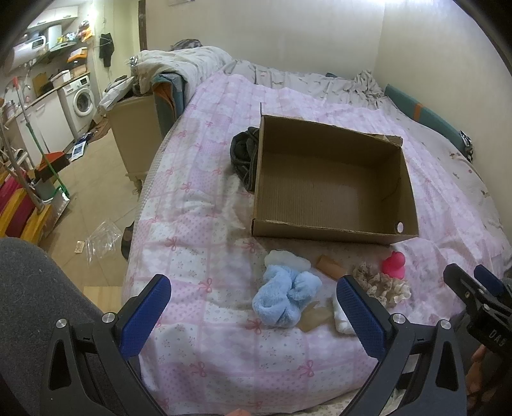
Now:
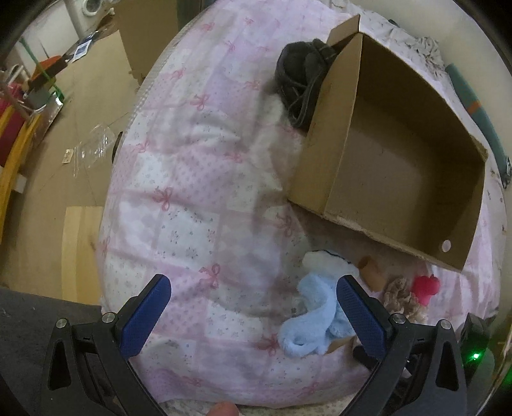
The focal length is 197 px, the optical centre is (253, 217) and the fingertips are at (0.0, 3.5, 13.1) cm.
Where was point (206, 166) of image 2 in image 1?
[195, 222]
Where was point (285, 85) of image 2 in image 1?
[237, 165]
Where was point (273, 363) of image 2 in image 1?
[260, 340]
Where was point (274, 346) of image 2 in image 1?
[258, 326]
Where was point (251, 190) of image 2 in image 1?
[223, 230]
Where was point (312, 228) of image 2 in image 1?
[269, 245]
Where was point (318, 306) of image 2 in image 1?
[273, 277]
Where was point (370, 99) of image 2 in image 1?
[288, 152]
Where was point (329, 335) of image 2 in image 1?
[292, 300]
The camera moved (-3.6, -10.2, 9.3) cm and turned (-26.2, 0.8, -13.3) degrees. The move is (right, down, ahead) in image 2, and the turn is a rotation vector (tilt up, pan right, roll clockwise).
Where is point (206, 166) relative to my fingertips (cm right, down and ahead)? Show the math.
Same point in image 1: (195, 222)
Lens distortion: small
With the camera's turn undone = (195, 222) rotated by (26.2, -0.8, 13.3) degrees = (197, 110)
Parallax in y = 110 − 166 = -56 px
Pixels from centre = 110 − 217 = -107 px
Depth = (focal length × move down − pixels from centre × move ahead) / parallax = (197 × (-10.2) − (-107) × 9.3) / (-56) = (-2009.4 − (-995.1)) / (-56) = -1014.3 / (-56) = 18.1 cm
Right of the camera ≈ -4.5 cm
Down from the camera ≈ -4.9 cm
From the fingertips = (right, down, depth) − fingertips = (-4.5, -4.9, 18.1) − (0.0, 3.5, 13.1) = (-4.5, -8.4, 5.0) cm
Between the fingers? no
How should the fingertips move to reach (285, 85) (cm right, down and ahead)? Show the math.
Same point in image 1: (237, 165)
Lens distortion: too large to triangulate
Depth ≈ 22.3 cm
Right of the camera ≈ 4.4 cm
Down from the camera ≈ -18.0 cm
From the fingertips = (right, down, depth) − fingertips = (4.4, -18.0, 22.3) − (0.0, 3.5, 13.1) = (4.4, -21.5, 9.2) cm
Between the fingers? no
